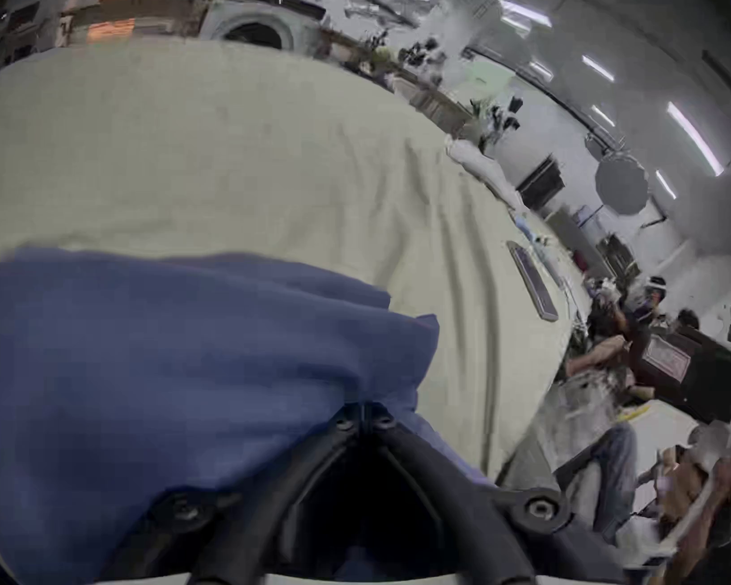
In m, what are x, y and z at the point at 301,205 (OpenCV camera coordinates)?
(-0.048, -0.066, 0.182)

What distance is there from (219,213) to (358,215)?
11.7 cm

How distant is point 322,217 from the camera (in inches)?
7.48

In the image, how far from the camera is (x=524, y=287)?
1.140ft

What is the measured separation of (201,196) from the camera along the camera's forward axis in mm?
135

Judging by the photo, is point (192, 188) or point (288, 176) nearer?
point (192, 188)

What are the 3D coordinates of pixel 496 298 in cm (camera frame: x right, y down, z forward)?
(15.0, 0.6, 26.9)

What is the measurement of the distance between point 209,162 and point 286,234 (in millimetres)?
89

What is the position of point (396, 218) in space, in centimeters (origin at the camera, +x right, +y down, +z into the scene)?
(3.1, -7.4, 24.6)

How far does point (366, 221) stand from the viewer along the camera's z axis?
0.713 ft

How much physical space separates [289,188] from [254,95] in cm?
20.7

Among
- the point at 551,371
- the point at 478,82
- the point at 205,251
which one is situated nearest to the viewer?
the point at 205,251

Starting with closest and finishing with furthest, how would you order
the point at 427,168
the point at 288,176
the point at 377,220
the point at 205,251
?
the point at 205,251 < the point at 288,176 < the point at 377,220 < the point at 427,168

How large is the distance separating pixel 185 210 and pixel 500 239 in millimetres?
439

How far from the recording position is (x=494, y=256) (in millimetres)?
330

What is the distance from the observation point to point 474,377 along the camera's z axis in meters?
0.197

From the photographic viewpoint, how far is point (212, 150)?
16.0 centimetres

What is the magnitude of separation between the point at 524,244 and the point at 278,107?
20.90 inches

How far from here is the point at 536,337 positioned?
0.288 metres

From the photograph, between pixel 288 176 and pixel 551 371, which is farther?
pixel 551 371

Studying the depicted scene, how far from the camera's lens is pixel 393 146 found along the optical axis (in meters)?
0.370

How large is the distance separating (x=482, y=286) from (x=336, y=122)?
29.9cm

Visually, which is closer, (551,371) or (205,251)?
(205,251)
